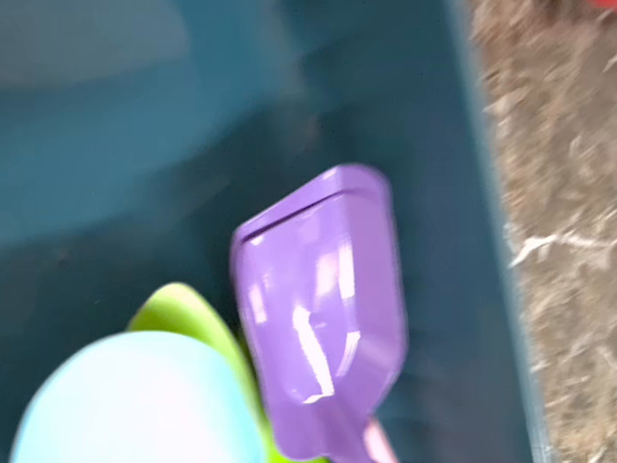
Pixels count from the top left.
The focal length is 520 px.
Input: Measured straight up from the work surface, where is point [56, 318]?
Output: 0.0 centimetres
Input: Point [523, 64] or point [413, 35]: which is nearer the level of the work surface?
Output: Point [523, 64]
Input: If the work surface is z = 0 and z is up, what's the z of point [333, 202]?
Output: 3.2 centimetres
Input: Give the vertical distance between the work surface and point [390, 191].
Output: 3.7 centimetres
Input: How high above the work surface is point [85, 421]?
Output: 3.2 centimetres
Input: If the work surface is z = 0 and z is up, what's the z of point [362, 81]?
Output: 3.6 centimetres
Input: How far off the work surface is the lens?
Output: 16.8 centimetres
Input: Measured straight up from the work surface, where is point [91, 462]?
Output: 3.2 centimetres
